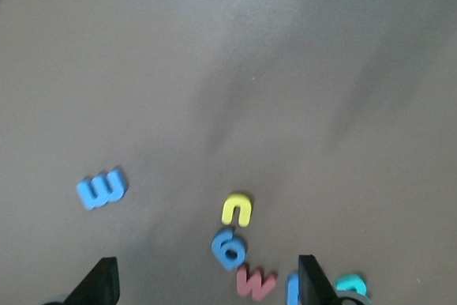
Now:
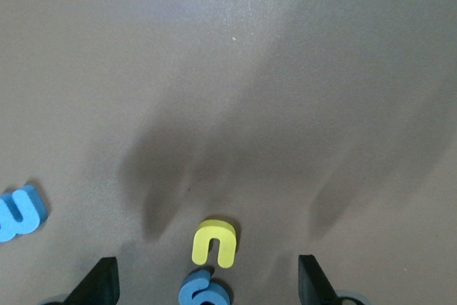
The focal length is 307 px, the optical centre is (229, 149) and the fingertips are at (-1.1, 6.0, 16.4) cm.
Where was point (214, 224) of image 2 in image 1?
[237, 197]
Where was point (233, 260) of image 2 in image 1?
[248, 221]
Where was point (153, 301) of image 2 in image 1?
[193, 249]
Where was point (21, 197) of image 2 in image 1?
[112, 177]
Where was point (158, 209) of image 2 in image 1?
[200, 186]
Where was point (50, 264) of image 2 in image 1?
[126, 223]
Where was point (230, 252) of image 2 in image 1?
[247, 216]
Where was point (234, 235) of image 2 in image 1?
[250, 205]
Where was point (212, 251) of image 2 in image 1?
[235, 215]
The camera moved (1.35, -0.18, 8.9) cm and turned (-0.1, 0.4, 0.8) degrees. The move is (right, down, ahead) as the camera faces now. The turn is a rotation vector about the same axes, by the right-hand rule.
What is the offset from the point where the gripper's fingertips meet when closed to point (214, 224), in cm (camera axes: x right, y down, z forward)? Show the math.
Match in image 1: (237, 197)
Lens distortion: small
Without the rotation = (237, 197) rotated by (0.1, -0.4, -0.8) degrees = (236, 196)
Shift in y = 196 - 224 = -28 px
Pixels from centre = 196 - 149 = 47 px
Depth = (focal length * move down - pixels from centre * move ahead) / shift = (307 * (-0.18) - 47 * 8.9) / (-28) = (-55.26 - 418.3) / (-28) = -473.56 / (-28) = 16.9 cm
Right of the camera = (x - centre x) * depth / focal length = (214 - 229) * 16.9 / 307 = -0.8 cm
Down from the camera = (y - centre y) * depth / focal length = (224 - 149) * 16.9 / 307 = 4.1 cm
From the fingertips = (right, down, depth) - fingertips = (-0.8, 4.1, 16.9) - (-1.1, 6.0, 16.4) = (0.3, -1.9, 0.5) cm
Would the fingertips close on that exact spot? maybe
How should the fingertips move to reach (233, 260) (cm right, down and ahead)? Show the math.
Match in image 1: (248, 221)
Lens distortion: small
Without the rotation = (248, 221) rotated by (0.1, -0.4, -0.8) degrees = (247, 220)
Shift in y = 220 - 260 = -40 px
Pixels from centre = 220 - 149 = 71 px
Depth = (focal length * move down - pixels from centre * move ahead) / shift = (307 * (-0.18) - 71 * 8.9) / (-40) = (-55.26 - 631.9) / (-40) = -687.16 / (-40) = 17.2 cm
Right of the camera = (x - centre x) * depth / focal length = (233 - 229) * 17.2 / 307 = 0.2 cm
Down from the camera = (y - centre y) * depth / focal length = (260 - 149) * 17.2 / 307 = 6.2 cm
From the fingertips = (right, down, depth) - fingertips = (0.2, 6.2, 17.2) - (-1.1, 6.0, 16.4) = (1.3, 0.2, 0.8) cm
Would the fingertips close on that exact spot? maybe
